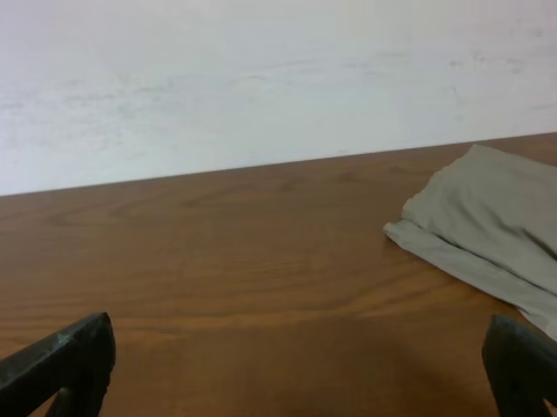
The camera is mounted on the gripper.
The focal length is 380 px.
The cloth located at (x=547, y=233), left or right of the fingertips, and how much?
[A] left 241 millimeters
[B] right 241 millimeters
[B] right 241 millimeters

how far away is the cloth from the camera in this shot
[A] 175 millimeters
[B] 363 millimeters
[B] 363 millimeters

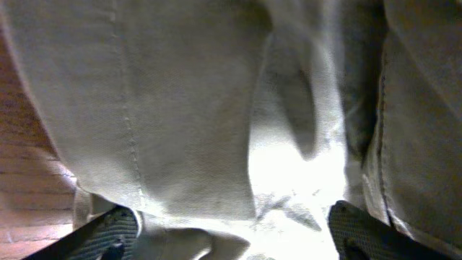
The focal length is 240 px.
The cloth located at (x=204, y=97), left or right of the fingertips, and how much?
Left 10 millimeters.

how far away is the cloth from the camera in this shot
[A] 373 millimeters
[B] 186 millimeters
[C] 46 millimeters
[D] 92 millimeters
[D] 92 millimeters

